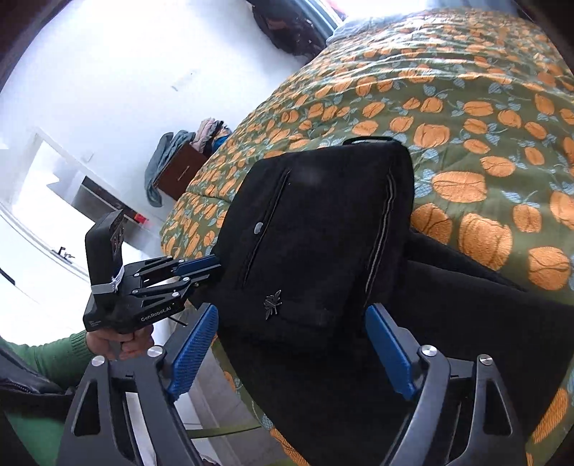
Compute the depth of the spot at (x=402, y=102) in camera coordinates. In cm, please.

24.4

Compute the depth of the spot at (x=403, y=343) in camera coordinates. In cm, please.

7.4

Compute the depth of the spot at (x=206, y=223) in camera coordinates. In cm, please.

39.0

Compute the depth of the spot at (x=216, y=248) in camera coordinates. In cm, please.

27.8

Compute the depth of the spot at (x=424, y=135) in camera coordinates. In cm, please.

20.1

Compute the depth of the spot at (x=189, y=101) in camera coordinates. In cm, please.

152.0

